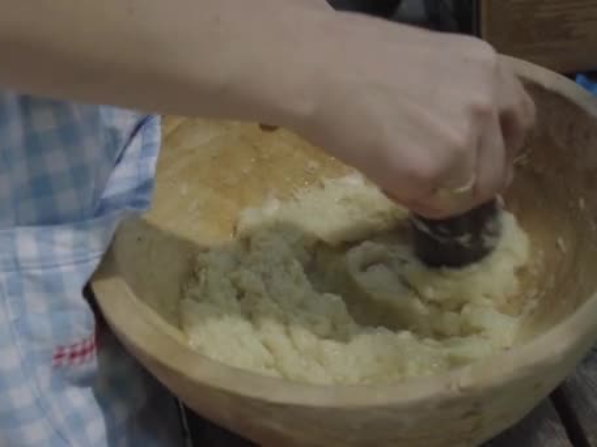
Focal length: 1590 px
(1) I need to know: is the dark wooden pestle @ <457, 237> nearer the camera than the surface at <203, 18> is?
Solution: no
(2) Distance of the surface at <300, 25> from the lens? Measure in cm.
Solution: approximately 69.7 cm
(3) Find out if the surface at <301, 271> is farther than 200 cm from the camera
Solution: no
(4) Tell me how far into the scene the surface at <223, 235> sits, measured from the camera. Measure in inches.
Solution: approximately 35.7 in
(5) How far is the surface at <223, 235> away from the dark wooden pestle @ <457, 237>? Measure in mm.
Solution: approximately 134 mm
